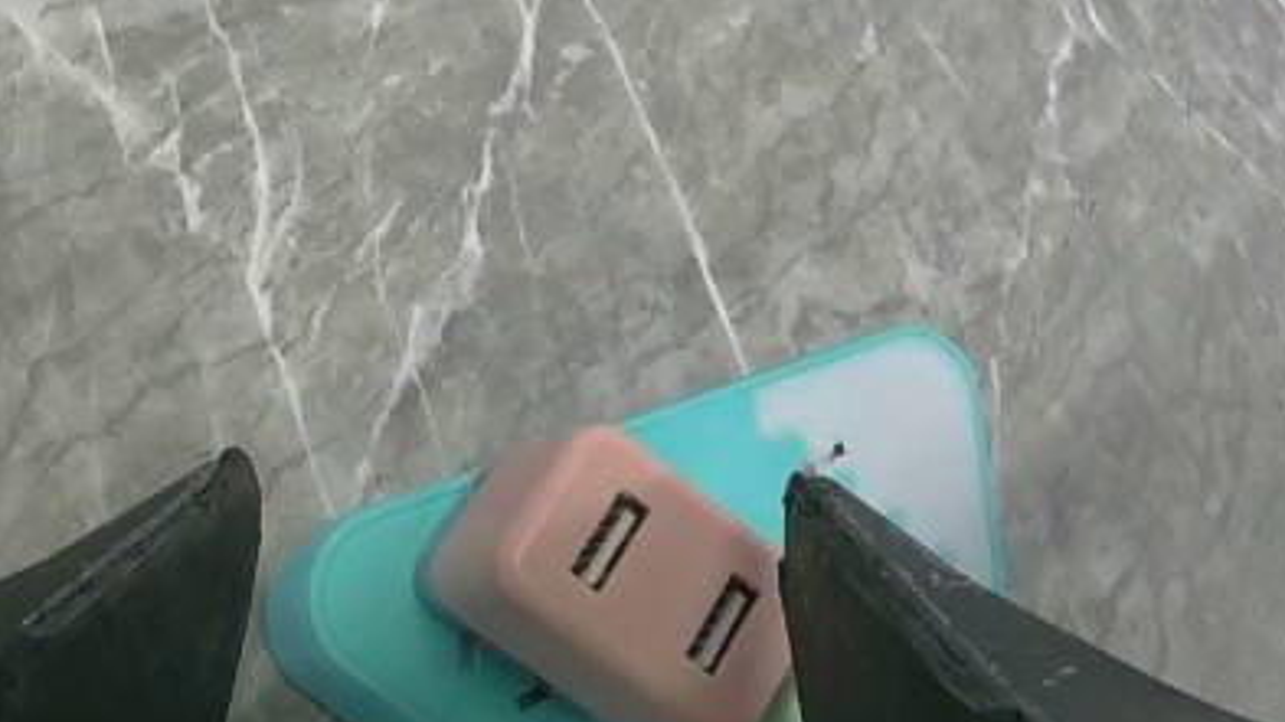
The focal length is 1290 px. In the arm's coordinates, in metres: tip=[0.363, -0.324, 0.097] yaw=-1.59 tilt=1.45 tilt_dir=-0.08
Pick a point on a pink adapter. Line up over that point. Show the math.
Pink adapter: pixel (590, 563)
Spot straight below the gripper: (456, 548)
Offset right in the picture ~ 0.012 m
Offset up in the picture ~ -0.005 m
Picture right, in the arm's axes = (cos(yaw), sin(yaw)) = (cos(-1.59), sin(-1.59)) = (-0.019, -1.000)
Picture up, in the arm's axes = (-sin(yaw), cos(yaw)) = (1.000, -0.019)
Move = offset right * picture right + offset up * picture up = 0.012 * (-0.019, -1.000) + (-0.005) * (1.000, -0.019) = (-0.005, -0.012) m
Target = tip + move = (0.363, -0.324) + (-0.005, -0.012) = (0.358, -0.336) m
Distance to move = sqrt((-0.005)**2 + (-0.012)**2) = 0.013 m
Already lined up (within 0.02 m)? 0.013 < 0.02, so yes
